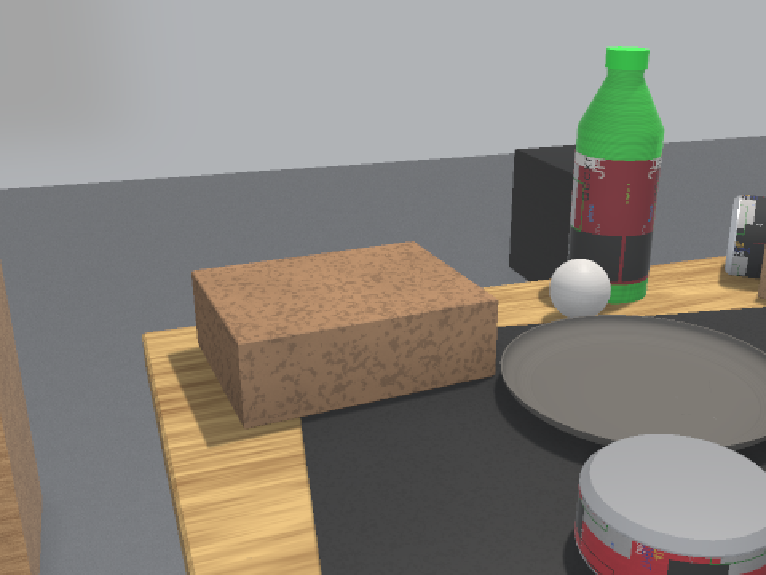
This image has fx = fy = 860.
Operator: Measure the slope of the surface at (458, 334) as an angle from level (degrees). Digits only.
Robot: 90
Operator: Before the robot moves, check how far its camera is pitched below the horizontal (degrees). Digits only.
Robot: 21
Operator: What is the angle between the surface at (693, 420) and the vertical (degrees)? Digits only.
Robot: 90
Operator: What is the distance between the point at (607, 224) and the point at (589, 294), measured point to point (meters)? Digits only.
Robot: 0.066
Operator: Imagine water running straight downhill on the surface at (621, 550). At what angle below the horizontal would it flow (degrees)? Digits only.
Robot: 90
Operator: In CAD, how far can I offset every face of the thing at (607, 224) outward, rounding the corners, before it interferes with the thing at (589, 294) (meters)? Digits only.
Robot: 0.018
